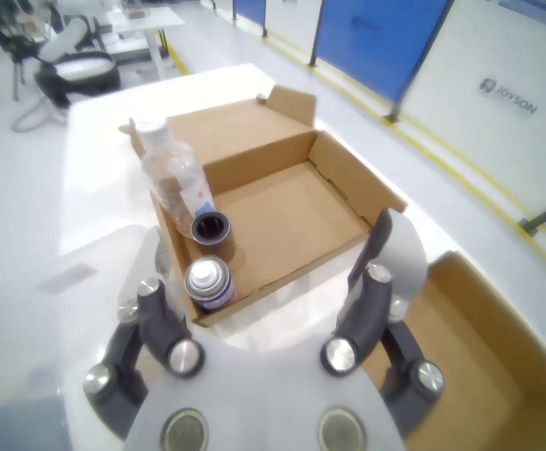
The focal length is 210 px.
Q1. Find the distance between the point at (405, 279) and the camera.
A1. 7.7 centimetres

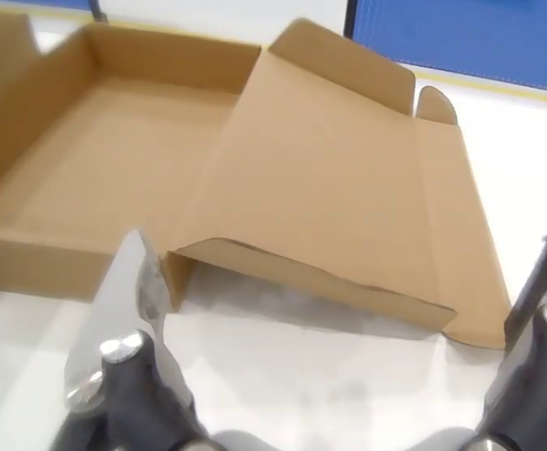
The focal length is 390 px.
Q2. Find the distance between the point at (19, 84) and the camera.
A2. 41.1 centimetres

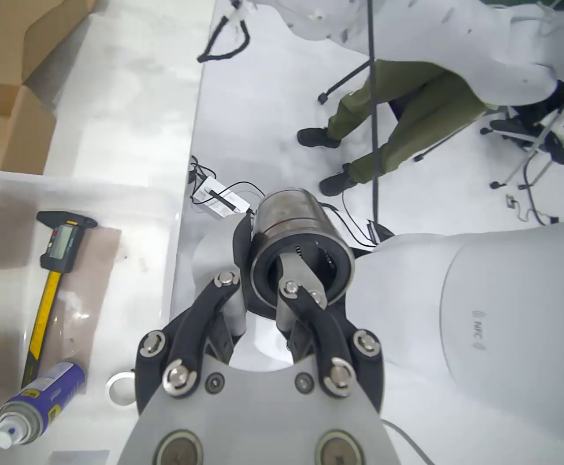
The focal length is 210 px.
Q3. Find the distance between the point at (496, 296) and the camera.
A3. 19.3 centimetres

